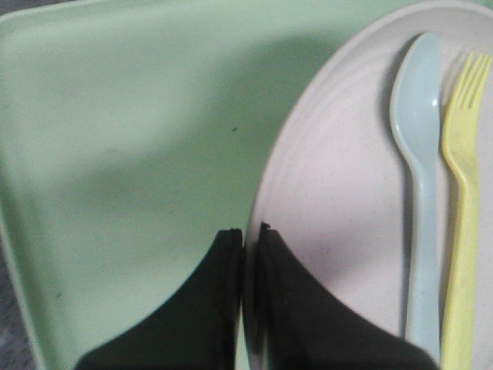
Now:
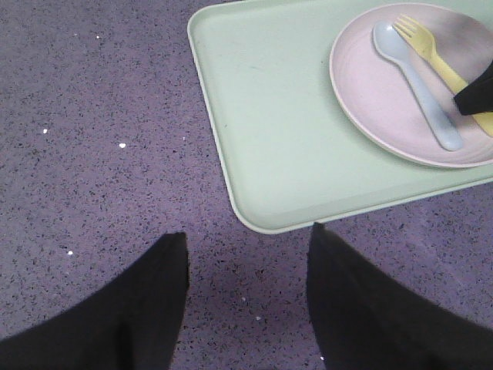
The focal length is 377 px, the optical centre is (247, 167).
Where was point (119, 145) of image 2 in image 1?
out of view
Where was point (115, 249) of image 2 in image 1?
out of view
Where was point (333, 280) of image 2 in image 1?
on the gripper
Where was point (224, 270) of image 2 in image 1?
out of view
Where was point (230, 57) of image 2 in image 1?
[63, 131]
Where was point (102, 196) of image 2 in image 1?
out of view
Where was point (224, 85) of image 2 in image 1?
[53, 198]
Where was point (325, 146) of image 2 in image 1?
hidden
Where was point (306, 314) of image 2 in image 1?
out of view
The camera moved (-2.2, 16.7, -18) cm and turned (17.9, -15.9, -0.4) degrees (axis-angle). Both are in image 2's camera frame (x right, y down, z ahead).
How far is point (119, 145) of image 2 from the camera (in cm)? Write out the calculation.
Match in image 1: out of view, so can't triangulate
Depth by eye ≈ 35.6 cm
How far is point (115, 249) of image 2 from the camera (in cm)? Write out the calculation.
Match in image 1: out of view, so can't triangulate
Depth by eye ≈ 31.2 cm
